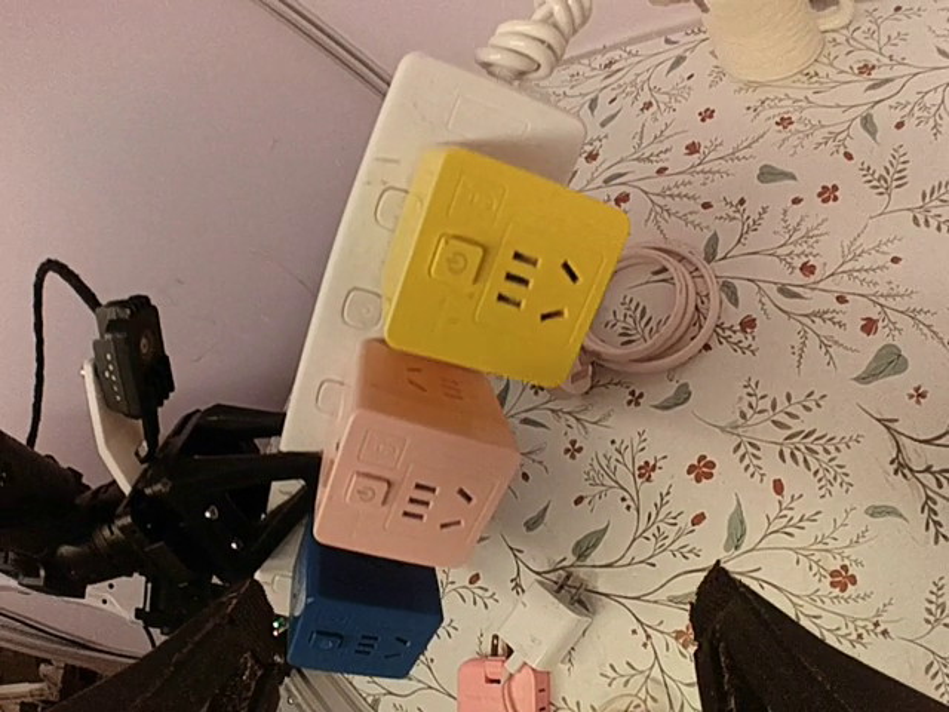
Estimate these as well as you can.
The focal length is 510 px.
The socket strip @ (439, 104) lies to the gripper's left.
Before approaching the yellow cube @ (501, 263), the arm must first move six millimetres to the right and fifty-one millimetres up.
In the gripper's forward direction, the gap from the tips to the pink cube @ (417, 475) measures sixty-seven millimetres.
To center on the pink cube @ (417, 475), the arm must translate left.
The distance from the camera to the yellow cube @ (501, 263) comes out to one hundred thirty-eight millimetres.
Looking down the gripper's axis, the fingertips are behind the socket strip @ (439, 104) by one hundred twenty-nine millimetres.
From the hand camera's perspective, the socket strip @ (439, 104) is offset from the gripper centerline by ninety-seven millimetres up.
